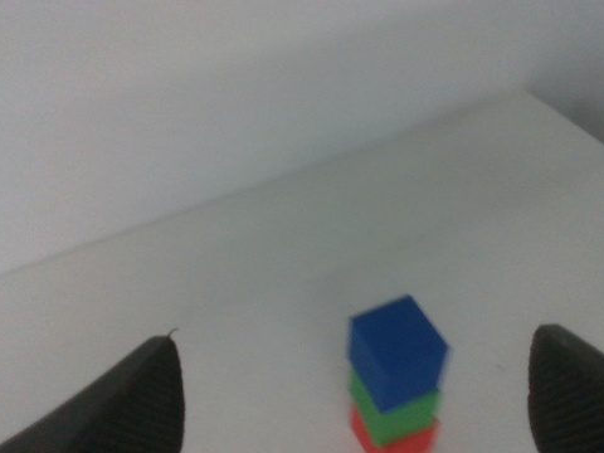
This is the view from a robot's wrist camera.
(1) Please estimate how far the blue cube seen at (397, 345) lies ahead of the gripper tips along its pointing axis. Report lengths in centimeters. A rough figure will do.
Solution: Roughly 23 cm ahead of the tips.
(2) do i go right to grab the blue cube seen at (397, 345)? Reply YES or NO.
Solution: YES
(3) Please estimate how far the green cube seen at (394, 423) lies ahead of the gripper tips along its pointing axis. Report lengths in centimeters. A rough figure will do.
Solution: About 24 cm, forward only.
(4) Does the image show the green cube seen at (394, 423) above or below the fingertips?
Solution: In the image, the green cube seen at (394, 423) is below the fingertips.
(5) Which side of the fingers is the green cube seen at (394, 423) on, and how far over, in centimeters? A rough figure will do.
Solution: That's 4 cm right.
